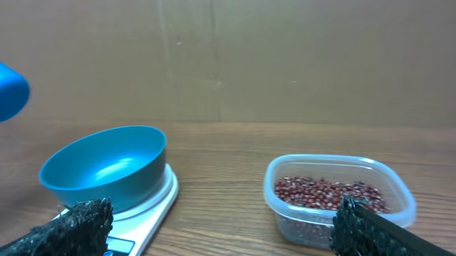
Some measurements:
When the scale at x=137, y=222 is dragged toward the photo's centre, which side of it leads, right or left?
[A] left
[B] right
B
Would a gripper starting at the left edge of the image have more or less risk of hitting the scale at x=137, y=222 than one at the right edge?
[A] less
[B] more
B
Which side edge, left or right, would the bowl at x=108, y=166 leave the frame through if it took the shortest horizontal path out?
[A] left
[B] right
A
